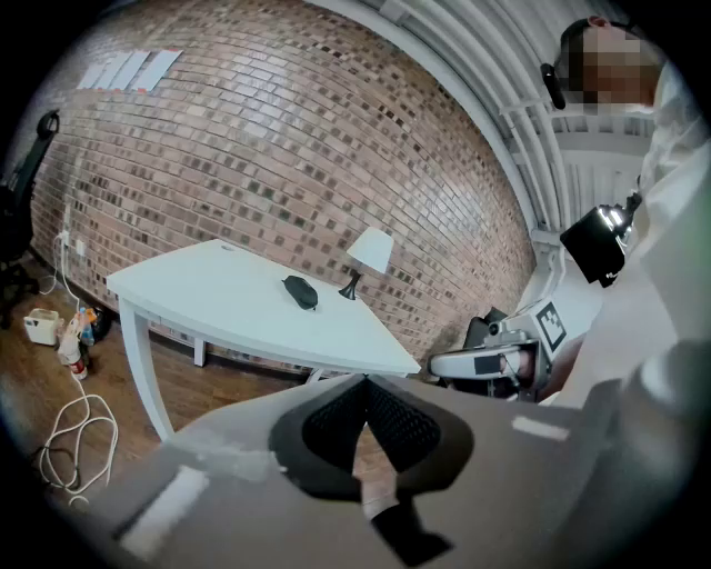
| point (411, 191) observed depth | 88.2cm |
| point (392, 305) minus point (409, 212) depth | 22.2cm |
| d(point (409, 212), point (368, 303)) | 62.2cm |
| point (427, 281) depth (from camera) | 118.6cm |
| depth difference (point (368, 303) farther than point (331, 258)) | 19.4cm |
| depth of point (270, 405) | 6.5cm |
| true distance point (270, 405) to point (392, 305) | 112.4cm |
